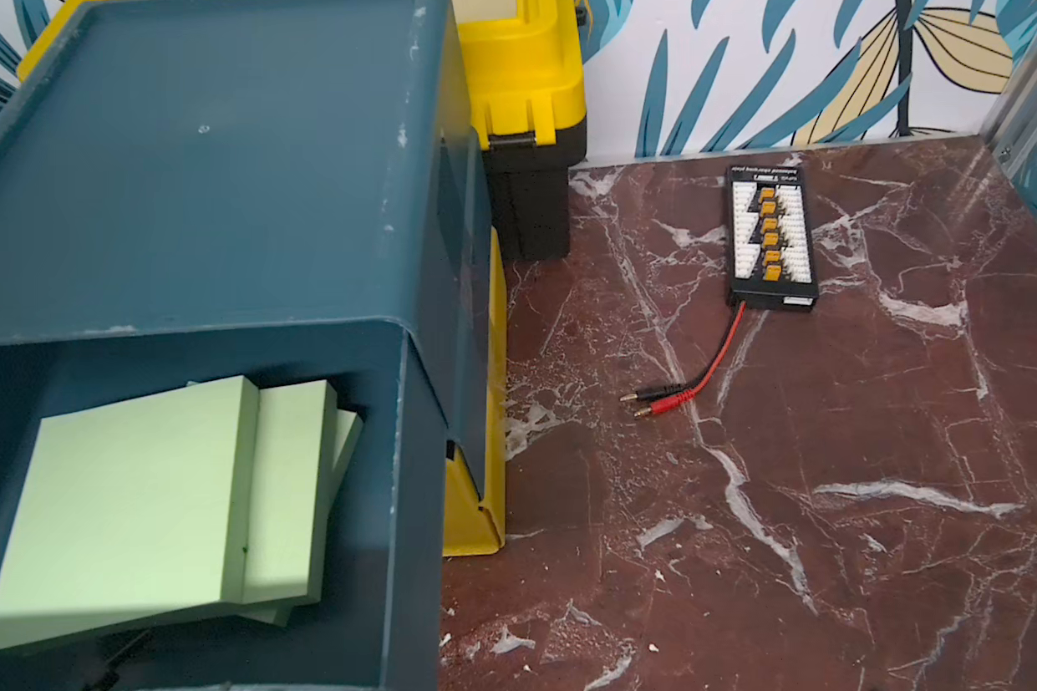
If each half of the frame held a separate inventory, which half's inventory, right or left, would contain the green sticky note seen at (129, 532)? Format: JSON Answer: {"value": "left"}
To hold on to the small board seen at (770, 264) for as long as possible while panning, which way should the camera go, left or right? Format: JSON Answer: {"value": "right"}
